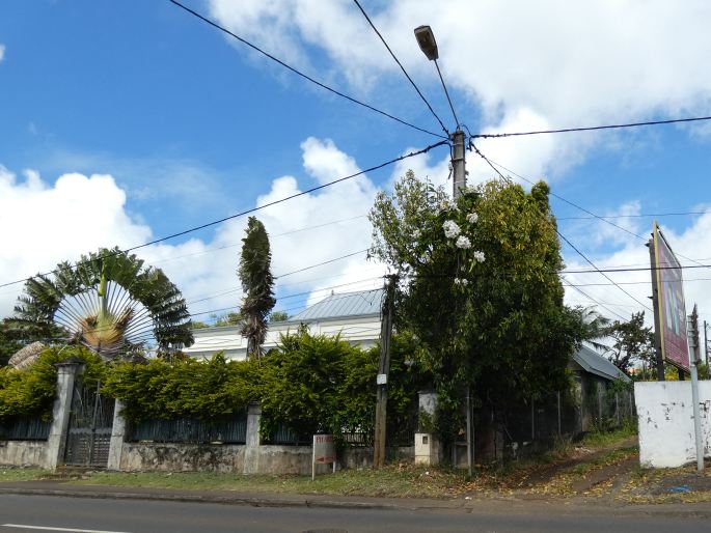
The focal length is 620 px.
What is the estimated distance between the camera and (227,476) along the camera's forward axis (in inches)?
601

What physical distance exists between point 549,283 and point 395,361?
155 inches

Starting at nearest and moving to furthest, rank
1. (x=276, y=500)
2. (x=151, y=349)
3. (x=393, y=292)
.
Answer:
1. (x=276, y=500)
2. (x=393, y=292)
3. (x=151, y=349)

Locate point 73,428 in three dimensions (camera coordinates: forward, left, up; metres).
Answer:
(18.83, 8.56, -4.93)

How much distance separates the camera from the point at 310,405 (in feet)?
49.3

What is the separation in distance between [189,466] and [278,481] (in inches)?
138

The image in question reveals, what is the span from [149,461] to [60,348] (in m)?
7.59

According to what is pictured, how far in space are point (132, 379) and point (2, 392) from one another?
5.56 metres

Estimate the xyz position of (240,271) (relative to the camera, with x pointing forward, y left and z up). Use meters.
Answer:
(21.47, 3.98, -0.16)

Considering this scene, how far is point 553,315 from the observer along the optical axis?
46.3 feet

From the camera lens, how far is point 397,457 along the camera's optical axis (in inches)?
566

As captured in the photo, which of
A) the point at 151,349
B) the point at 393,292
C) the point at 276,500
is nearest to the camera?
the point at 276,500

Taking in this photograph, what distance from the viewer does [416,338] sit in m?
13.8

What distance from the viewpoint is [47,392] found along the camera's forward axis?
19.2m

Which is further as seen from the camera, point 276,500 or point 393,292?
point 393,292

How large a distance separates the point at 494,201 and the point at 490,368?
362 centimetres

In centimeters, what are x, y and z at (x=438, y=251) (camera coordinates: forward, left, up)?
(1305, -174, 32)

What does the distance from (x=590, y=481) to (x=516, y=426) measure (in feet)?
13.1

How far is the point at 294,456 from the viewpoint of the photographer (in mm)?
15391

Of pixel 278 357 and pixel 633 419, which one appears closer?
pixel 278 357

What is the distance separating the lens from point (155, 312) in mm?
24172

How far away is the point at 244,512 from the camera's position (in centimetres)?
1070

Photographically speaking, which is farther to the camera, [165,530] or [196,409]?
[196,409]
